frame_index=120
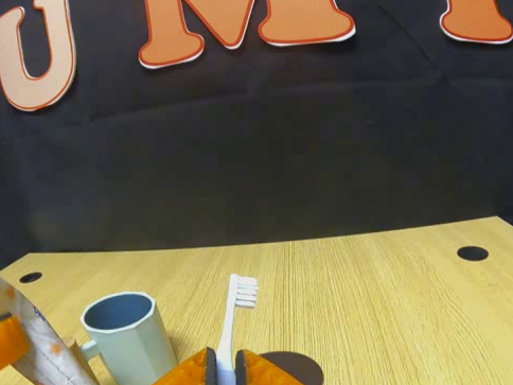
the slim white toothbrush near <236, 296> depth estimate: 172 mm
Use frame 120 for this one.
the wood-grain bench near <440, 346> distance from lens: 278 mm
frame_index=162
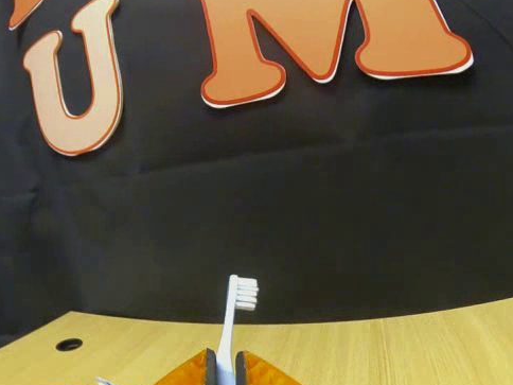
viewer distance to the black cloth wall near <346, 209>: 426 mm
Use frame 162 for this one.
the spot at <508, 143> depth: 331 mm
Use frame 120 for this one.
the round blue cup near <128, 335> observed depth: 241 mm
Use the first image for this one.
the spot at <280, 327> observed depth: 365 mm
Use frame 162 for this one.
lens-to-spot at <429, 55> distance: 337 mm
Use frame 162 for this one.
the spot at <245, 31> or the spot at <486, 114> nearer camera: the spot at <486, 114>
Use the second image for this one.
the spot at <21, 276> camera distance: 666 mm
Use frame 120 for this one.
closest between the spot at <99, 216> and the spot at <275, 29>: the spot at <275, 29>
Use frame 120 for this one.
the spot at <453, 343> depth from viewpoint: 275 mm
